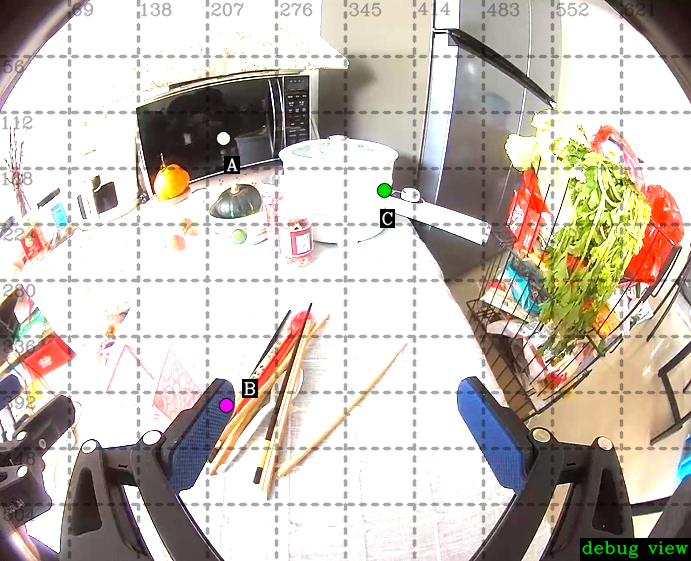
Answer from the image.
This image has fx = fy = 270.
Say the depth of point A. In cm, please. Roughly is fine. Around 50 cm.
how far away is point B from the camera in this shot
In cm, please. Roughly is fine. 10 cm, roughly.
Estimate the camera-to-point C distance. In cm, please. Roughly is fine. Approximately 47 cm.
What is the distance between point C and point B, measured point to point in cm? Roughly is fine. Straight line: 47 cm.
